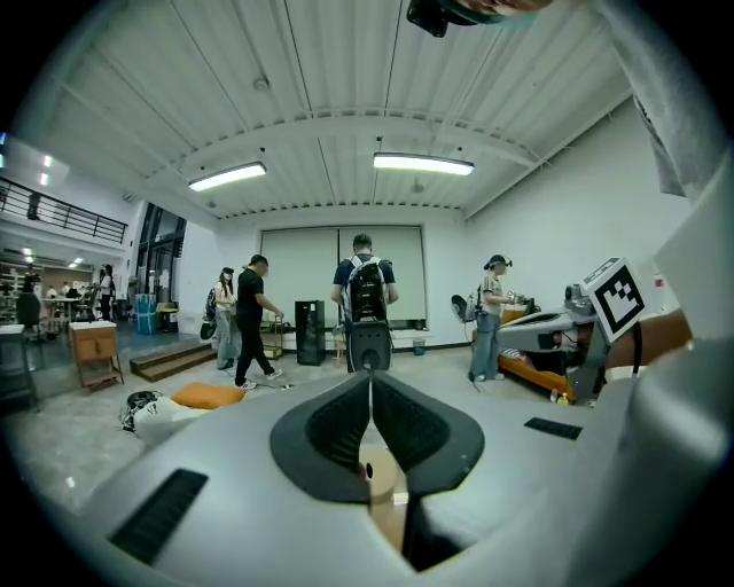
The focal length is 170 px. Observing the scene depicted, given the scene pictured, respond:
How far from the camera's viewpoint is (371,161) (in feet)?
6.955

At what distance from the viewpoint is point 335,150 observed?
6.168 feet

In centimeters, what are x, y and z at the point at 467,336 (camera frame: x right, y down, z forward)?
(217.8, 102.4, 334.1)

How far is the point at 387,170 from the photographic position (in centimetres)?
232.9

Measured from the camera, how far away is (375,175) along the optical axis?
8.088ft

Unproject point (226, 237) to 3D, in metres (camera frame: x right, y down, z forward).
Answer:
(-3.308, -1.218, 3.330)

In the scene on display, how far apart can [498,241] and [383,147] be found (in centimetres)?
259.4

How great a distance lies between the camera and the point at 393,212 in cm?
342.7

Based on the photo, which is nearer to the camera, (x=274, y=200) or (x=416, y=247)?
(x=274, y=200)

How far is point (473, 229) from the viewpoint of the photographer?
11.271ft

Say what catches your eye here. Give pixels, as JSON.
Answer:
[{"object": "container", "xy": [385, 486]}]

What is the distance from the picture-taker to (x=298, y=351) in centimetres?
267.9

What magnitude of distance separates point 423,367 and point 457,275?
2.064 m

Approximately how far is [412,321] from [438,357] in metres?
0.937

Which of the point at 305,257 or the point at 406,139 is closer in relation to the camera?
the point at 406,139

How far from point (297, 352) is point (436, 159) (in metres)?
3.360

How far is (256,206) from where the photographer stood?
3.041 m

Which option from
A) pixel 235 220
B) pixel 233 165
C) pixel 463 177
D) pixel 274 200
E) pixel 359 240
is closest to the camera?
pixel 359 240
